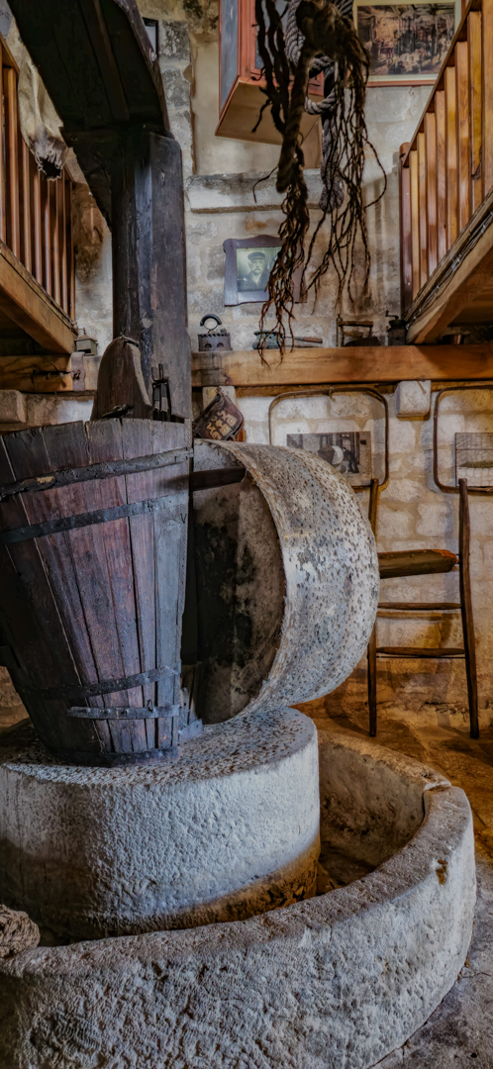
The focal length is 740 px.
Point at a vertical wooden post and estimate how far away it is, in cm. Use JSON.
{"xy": [151, 259], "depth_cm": 239.8}
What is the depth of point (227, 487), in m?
2.009
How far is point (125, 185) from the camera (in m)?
2.428
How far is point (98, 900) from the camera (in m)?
1.863
